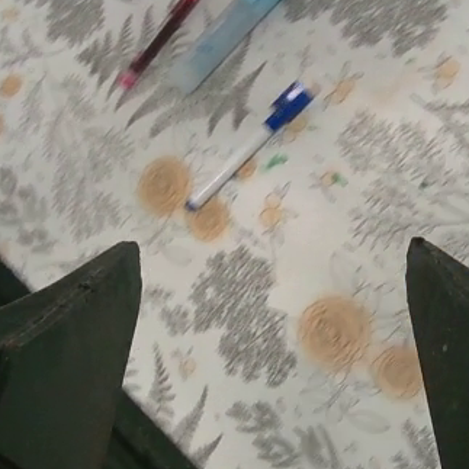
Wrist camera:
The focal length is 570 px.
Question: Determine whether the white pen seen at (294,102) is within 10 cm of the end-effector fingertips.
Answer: nope

